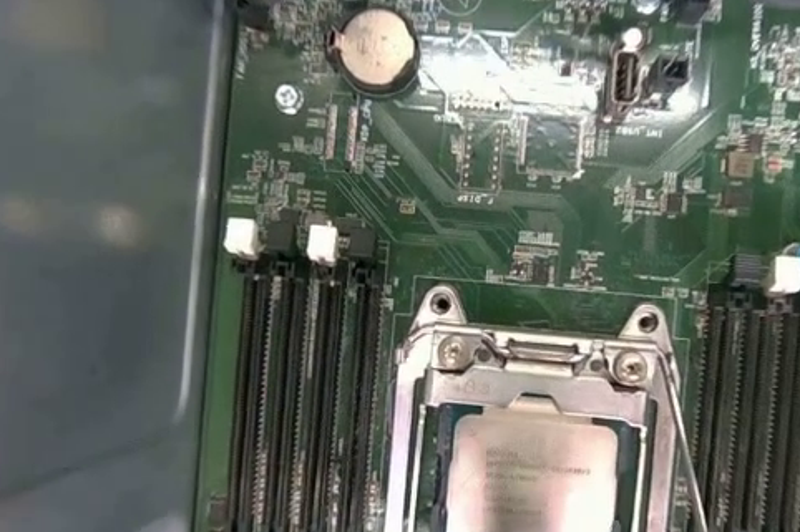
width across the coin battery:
1 inch.
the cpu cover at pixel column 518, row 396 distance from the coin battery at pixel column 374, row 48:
4 inches.
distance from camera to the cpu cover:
7 inches.
